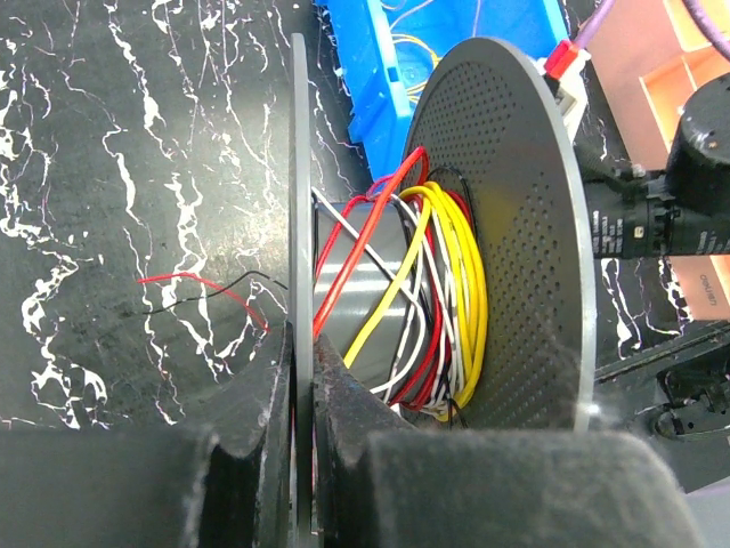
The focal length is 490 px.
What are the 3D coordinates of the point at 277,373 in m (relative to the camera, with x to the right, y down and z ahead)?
(-0.018, 0.021, 0.102)

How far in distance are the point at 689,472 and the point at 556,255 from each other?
0.51 meters

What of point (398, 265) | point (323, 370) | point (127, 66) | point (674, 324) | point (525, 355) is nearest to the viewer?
point (323, 370)

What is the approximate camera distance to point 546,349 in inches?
5.03

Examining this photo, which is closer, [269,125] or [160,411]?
[160,411]

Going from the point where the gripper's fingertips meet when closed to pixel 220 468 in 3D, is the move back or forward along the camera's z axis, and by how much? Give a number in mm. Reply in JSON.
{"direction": "back", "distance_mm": 109}

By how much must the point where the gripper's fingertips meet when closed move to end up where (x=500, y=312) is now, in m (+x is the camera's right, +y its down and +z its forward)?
(0.059, -0.008, 0.005)

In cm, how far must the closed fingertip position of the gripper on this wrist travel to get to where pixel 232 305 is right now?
27.4

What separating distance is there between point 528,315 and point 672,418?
1.524 ft

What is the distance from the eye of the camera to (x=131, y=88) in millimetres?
404

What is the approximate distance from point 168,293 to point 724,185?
36.9cm

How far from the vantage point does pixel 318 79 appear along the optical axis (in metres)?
0.45

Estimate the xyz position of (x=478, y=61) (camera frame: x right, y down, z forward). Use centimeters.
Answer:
(3.6, -6.9, 16.4)

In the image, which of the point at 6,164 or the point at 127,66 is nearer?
the point at 6,164

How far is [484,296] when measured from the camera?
162 mm

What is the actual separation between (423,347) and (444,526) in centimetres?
13.9

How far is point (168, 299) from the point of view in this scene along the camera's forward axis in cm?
39.2

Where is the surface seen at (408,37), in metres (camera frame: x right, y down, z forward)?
(0.041, -0.224, 0.475)

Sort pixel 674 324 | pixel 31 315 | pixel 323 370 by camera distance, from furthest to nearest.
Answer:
pixel 674 324 > pixel 31 315 > pixel 323 370

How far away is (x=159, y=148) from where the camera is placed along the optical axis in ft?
1.33

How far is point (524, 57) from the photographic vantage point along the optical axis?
0.14 metres

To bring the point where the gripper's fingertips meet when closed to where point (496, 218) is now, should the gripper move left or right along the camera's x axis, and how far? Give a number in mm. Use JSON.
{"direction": "right", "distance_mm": 59}

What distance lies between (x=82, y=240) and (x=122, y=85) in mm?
139

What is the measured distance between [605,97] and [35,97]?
1.783 ft

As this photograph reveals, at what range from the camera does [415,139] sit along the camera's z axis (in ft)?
0.71

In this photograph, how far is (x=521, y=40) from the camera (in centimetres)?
42.4
